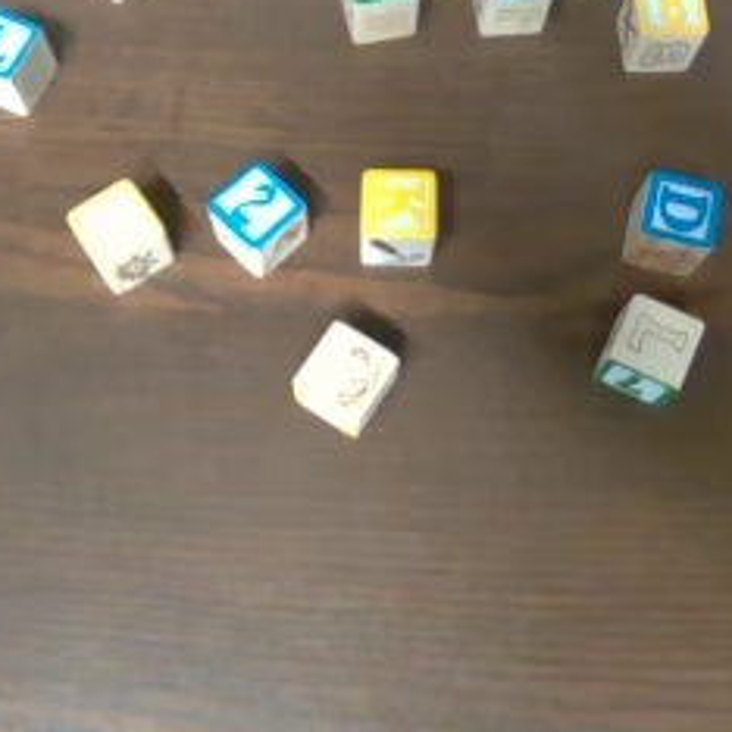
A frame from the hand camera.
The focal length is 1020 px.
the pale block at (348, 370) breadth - 32 millimeters
